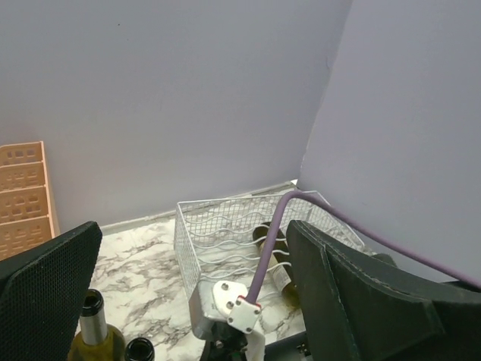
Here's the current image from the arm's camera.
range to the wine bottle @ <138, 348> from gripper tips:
233 mm
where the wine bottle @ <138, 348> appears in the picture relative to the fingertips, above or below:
below
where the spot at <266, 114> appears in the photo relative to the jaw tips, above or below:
above
